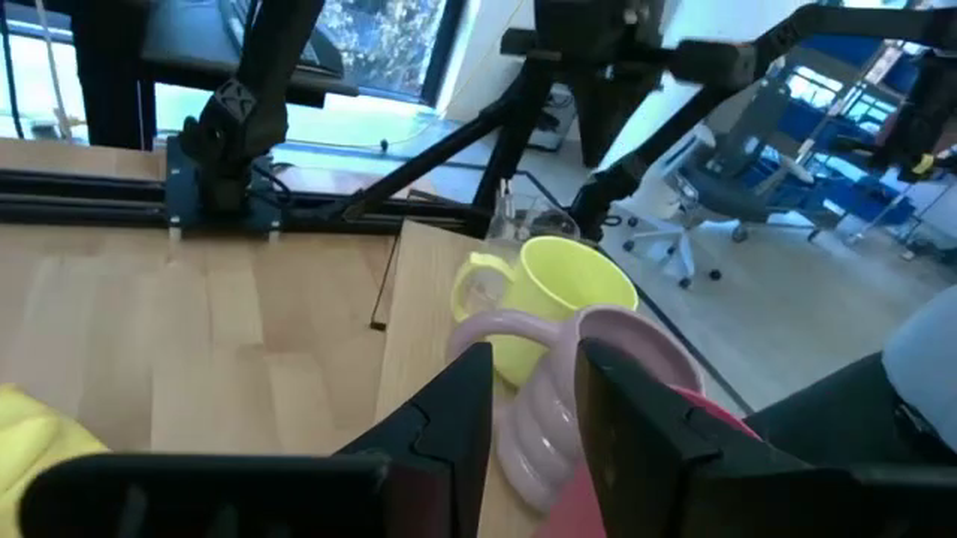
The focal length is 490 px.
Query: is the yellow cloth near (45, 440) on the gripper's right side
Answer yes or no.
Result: No.
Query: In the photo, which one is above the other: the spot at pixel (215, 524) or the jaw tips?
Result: The jaw tips.
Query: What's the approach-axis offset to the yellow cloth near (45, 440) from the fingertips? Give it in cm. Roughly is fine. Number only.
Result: 18
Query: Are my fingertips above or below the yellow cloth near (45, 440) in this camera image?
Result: Above.
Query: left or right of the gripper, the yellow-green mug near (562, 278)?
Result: right
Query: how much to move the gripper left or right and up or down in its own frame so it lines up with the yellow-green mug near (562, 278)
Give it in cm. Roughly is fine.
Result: right 5, down 7
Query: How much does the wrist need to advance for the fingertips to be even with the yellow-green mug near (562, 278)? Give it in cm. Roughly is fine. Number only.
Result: 25
